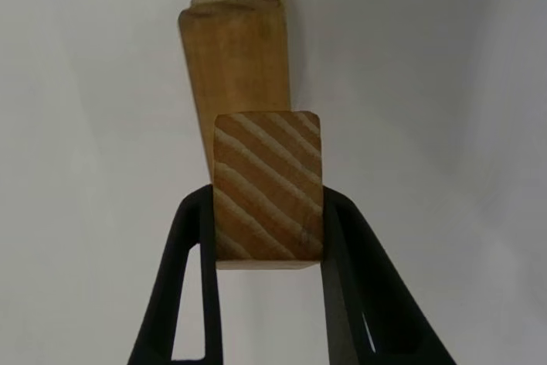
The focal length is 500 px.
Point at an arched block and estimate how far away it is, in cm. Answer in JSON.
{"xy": [238, 56], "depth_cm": 14.3}
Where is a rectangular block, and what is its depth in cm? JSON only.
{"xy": [267, 187], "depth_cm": 11.1}
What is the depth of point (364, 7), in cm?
17.6
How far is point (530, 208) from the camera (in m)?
0.22
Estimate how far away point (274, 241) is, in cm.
11.1
